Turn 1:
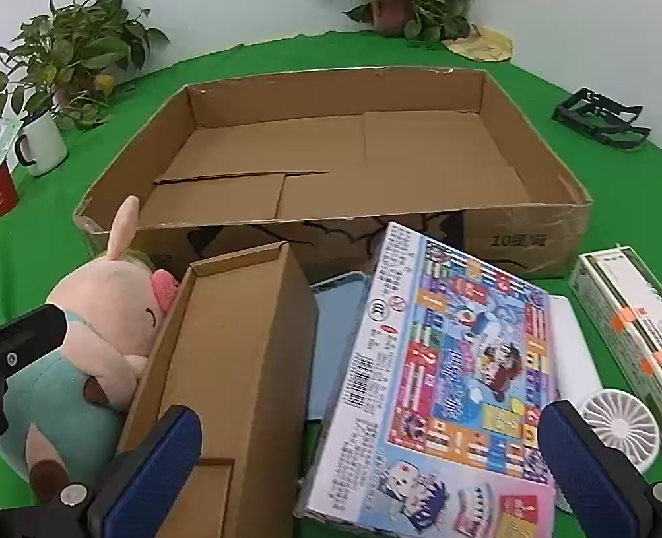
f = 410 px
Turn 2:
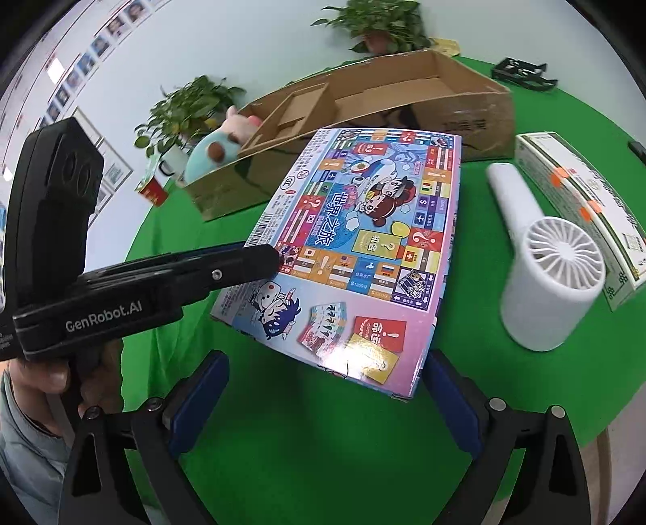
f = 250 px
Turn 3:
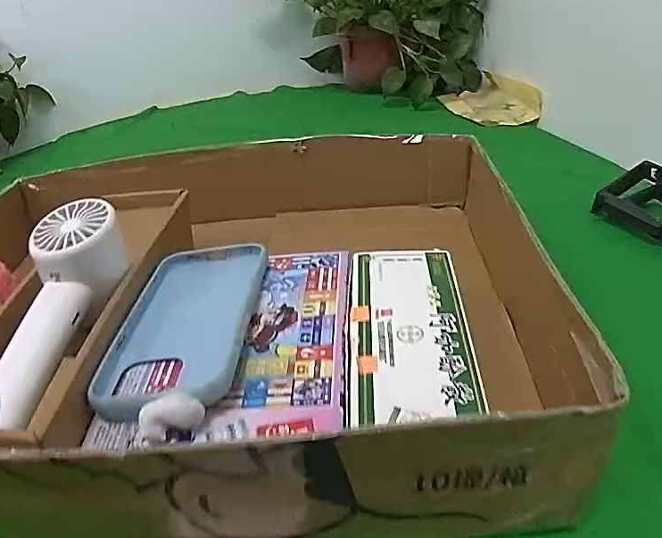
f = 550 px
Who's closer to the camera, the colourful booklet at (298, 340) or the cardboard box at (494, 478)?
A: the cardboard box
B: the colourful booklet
A: the cardboard box
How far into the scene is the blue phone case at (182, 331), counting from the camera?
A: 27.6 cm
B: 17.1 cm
A: 27.6 cm
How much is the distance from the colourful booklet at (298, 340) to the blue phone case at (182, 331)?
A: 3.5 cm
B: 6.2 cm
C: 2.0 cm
B: 6.2 cm
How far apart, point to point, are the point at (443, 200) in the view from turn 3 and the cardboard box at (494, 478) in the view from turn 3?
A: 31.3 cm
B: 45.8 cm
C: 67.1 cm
A: 31.3 cm
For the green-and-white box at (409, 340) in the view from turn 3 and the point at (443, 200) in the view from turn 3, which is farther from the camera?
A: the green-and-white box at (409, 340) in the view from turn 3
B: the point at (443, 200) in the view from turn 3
B: the point at (443, 200) in the view from turn 3
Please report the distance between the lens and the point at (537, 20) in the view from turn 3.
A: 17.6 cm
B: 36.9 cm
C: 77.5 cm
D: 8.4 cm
C: 77.5 cm
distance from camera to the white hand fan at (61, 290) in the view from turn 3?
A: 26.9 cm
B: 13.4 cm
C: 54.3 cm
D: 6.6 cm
A: 26.9 cm
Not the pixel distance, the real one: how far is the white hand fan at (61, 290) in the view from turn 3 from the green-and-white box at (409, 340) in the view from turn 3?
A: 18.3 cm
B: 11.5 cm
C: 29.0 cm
A: 18.3 cm
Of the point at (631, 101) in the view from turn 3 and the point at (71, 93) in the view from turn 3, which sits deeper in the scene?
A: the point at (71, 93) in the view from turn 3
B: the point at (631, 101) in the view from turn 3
A: the point at (71, 93) in the view from turn 3
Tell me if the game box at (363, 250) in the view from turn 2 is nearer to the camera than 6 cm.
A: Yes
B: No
B: No
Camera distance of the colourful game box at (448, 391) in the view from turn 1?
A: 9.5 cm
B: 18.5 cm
B: 18.5 cm
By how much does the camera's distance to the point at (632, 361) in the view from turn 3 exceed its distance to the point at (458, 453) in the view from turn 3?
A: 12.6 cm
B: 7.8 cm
A: 12.6 cm
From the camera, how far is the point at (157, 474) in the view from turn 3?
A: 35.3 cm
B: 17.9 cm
B: 17.9 cm
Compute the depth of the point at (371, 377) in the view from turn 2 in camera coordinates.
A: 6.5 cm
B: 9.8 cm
B: 9.8 cm
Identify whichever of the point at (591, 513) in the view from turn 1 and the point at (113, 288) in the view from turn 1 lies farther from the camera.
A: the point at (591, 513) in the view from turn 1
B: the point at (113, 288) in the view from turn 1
B: the point at (113, 288) in the view from turn 1
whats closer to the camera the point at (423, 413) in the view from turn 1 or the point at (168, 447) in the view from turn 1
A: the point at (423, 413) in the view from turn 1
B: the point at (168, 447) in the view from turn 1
B: the point at (168, 447) in the view from turn 1
